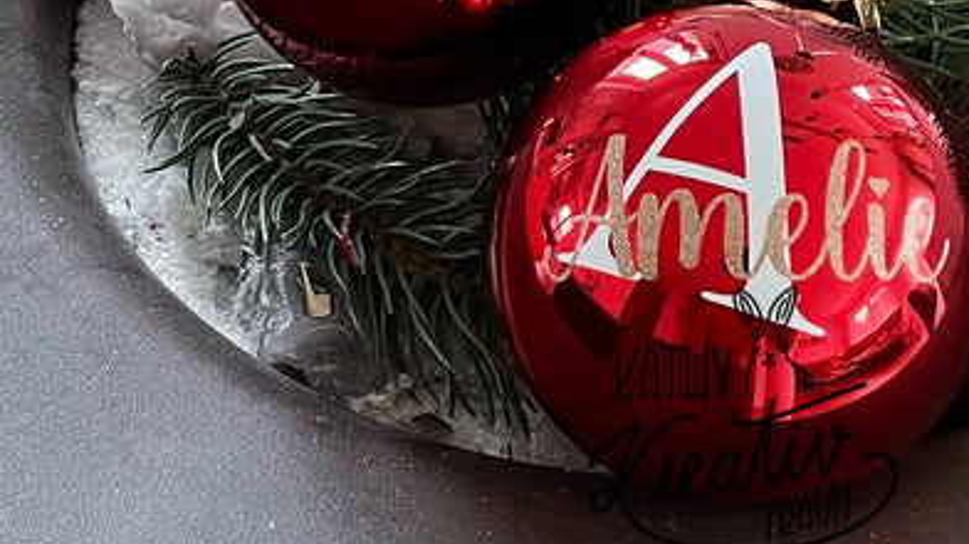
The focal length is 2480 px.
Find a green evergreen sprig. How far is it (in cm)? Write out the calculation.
Location: (344, 216)
Opposite edges: (171, 63), (522, 409)
Size in pixels = sqrt((522 - 171)^2 + (409 - 63)^2) = 493 px
Physical size ≈ 9.0 cm
Depth = focal length * physical size / size in pixels = 2480 * 9.0 / 493 = 45.3 cm
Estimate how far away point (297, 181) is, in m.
0.45
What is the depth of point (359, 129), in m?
0.47
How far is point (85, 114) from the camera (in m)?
0.48
